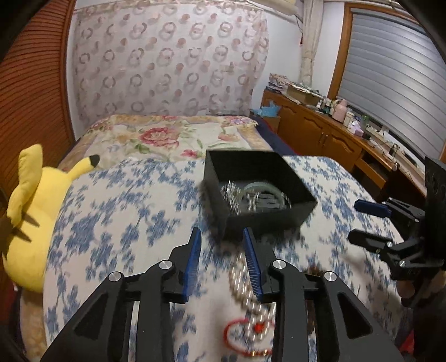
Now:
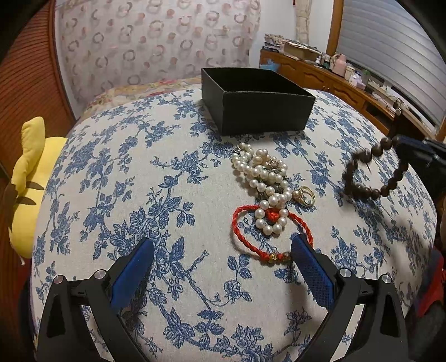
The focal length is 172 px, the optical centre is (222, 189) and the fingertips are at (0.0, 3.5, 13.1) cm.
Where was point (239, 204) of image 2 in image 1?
[232, 319]
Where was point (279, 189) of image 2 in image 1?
[267, 306]
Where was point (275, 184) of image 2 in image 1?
[264, 302]
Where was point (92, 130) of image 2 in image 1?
[91, 196]
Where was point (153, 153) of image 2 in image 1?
[155, 256]
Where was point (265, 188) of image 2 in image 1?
[255, 308]
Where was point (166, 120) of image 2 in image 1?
[166, 210]
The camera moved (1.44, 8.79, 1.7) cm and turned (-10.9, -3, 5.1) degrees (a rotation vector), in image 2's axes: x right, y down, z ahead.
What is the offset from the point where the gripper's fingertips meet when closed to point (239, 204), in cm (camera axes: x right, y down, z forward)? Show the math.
In image 1: (232, 319)
Lens distortion: too large to triangulate
Depth by eye ≈ 14.1 cm
Right of the camera = (x - centre x) × depth / focal length = (239 - 222) × 14.1 / 172 = 1.4 cm
Down from the camera = (y - centre y) × depth / focal length = (204 - 189) × 14.1 / 172 = 1.2 cm
From the fingertips = (right, down, depth) - fingertips = (1.4, 1.2, 14.1) - (0.0, 3.5, 13.1) = (1.4, -2.3, 1.0) cm
Is that point where the fingertips would close? no
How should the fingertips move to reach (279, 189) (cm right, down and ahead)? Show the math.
In image 1: (267, 306)
Lens distortion: too large to triangulate
Depth by eye ≈ 14.4 cm
Right of the camera = (x - centre x) × depth / focal length = (279 - 222) × 14.4 / 172 = 4.8 cm
Down from the camera = (y - centre y) × depth / focal length = (189 - 189) × 14.4 / 172 = 0.0 cm
From the fingertips = (right, down, depth) - fingertips = (4.8, 0.0, 14.4) - (0.0, 3.5, 13.1) = (4.8, -3.5, 1.3) cm
Is that point where the fingertips would close? no
